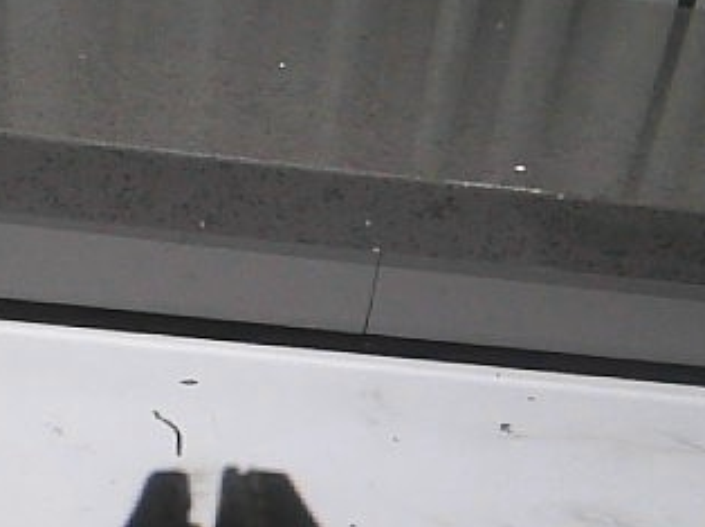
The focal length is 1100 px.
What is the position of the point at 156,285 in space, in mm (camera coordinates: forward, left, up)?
(539, 97, -11)

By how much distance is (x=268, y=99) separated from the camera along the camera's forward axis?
614 mm

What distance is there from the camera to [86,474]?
0.42m

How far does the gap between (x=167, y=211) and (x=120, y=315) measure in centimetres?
6.6

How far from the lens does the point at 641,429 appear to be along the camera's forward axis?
538mm

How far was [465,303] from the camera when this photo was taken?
22.22 inches

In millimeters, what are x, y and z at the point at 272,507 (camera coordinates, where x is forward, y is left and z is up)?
(110, 8, -25)

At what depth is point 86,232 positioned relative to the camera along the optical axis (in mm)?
519

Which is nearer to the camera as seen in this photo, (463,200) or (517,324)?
(463,200)

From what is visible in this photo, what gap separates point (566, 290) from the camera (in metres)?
0.56

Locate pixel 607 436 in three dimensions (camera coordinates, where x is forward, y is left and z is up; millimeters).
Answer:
(526, -117, -80)

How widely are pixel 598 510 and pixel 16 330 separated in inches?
10.85

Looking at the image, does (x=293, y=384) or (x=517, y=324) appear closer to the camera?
(x=293, y=384)

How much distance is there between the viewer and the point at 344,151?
54.8 centimetres

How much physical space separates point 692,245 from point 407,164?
142mm

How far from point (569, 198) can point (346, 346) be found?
0.432ft

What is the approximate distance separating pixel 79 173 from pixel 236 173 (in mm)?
73

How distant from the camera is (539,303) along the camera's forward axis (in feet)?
1.86

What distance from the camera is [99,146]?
1.637ft

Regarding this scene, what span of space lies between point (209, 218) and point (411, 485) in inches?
6.25
